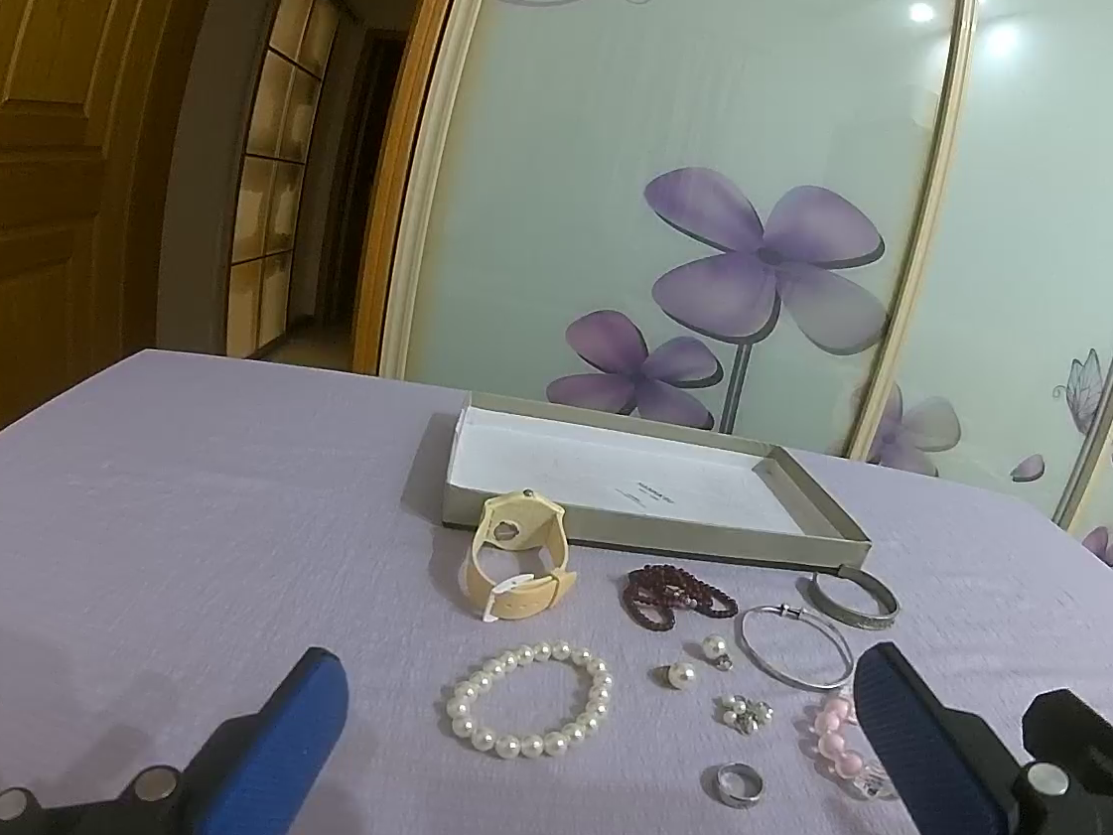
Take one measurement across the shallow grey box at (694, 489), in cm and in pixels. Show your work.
Physical size ≈ 30.7 cm
Edge pixels: (450, 457), (844, 510)
Size in pixels = √((844 - 450)² + (510 - 457)²) = 398 px
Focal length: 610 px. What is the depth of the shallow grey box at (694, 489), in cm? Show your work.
Distance = focal length × physical size / size in pixels = 610 × 30.7 / 398 = 47.1 cm
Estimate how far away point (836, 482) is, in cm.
59.8
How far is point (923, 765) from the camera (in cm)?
8.0
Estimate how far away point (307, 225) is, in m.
3.161
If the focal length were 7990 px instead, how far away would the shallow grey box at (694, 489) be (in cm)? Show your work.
Distance = focal length × physical size / size in pixels = 7990 × 30.7 / 398 = 616.3 cm
